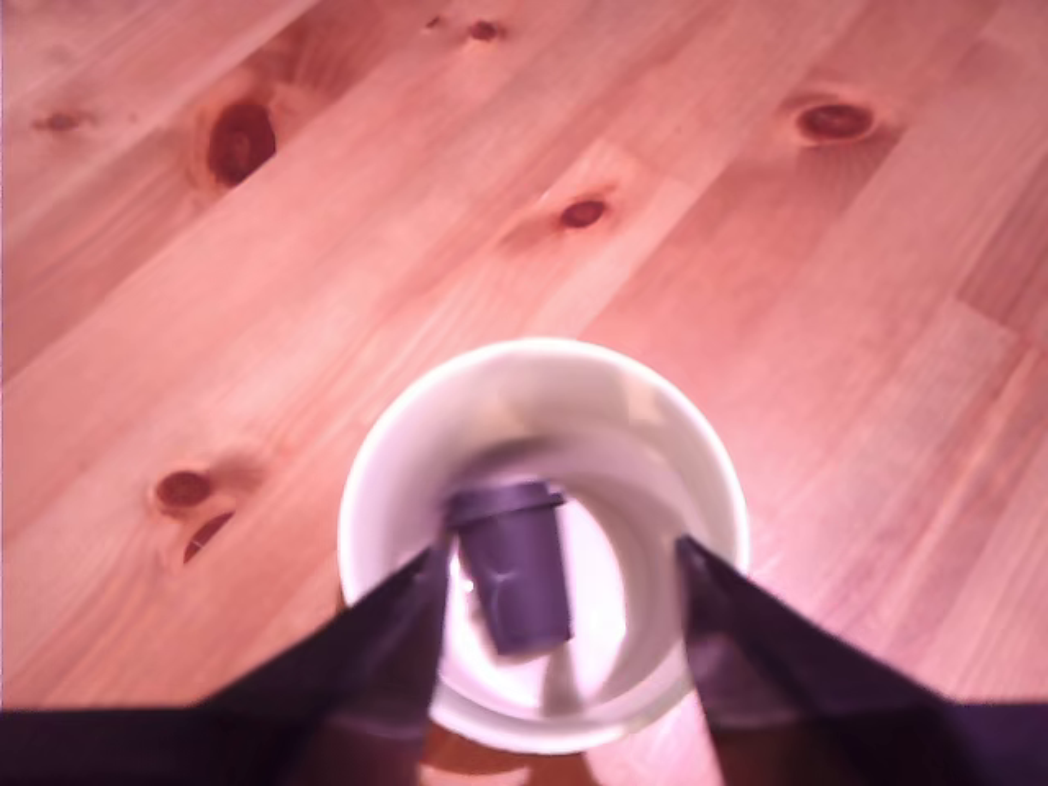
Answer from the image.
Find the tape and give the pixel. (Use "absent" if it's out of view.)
absent
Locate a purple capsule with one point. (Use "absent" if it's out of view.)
(511, 562)
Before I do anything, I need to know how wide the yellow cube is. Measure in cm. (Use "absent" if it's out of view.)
absent
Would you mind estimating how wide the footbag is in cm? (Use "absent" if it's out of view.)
absent
